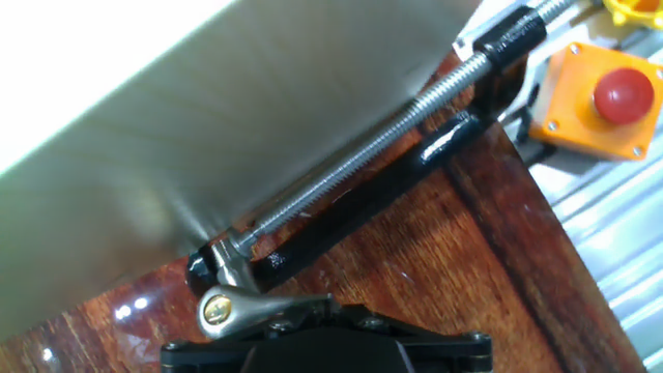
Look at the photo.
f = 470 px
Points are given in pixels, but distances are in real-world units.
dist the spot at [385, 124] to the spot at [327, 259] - 17.1 cm.
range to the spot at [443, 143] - 37.5 cm.
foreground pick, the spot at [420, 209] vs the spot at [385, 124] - The spot at [385, 124].
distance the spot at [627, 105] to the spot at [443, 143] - 12.8 cm.
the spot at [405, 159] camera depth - 37.4 cm.
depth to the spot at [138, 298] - 43.3 cm.
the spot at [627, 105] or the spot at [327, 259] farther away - The spot at [327, 259].
